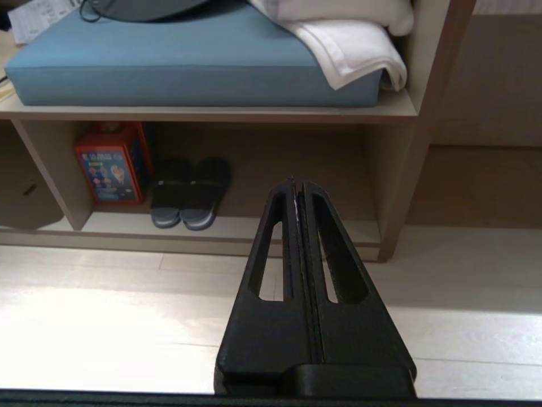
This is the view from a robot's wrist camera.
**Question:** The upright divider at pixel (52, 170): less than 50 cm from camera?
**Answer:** No

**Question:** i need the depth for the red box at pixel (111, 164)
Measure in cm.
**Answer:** I'd say 93.7 cm.

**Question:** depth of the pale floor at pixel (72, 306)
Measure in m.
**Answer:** The depth is 0.883 m.

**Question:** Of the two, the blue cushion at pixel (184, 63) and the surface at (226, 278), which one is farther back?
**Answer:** The surface at (226, 278) is more distant.

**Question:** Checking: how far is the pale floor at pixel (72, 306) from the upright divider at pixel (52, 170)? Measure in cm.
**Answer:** About 33.0 cm, straight-line.

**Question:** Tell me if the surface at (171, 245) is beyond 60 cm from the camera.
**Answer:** Yes

